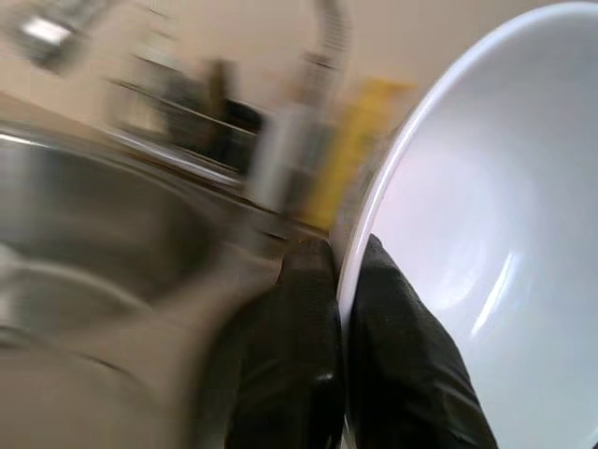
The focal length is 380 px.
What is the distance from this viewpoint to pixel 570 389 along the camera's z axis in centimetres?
14.6

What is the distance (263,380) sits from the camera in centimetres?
6.1

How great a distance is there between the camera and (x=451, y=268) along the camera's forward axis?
0.14 metres

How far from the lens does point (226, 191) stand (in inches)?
18.43

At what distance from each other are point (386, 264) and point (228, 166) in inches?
16.10

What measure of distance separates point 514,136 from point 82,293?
46.8 centimetres

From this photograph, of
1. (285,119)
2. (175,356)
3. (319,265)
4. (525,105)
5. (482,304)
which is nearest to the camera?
(319,265)

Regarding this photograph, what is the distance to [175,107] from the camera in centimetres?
45.2

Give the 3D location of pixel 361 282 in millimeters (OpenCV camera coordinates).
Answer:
(11, 11, 69)

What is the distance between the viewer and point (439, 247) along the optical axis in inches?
5.34

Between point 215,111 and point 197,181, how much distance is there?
8.9 cm

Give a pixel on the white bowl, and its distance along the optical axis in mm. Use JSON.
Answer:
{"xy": [486, 234], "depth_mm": 141}

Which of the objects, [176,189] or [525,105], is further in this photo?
[176,189]

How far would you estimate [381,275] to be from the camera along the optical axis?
0.225 ft

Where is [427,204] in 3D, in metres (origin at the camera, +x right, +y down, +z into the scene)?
(0.044, -0.005, 0.129)

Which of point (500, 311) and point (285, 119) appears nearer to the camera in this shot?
point (500, 311)

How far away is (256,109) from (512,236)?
0.38 m

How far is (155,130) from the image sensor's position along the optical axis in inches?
18.88
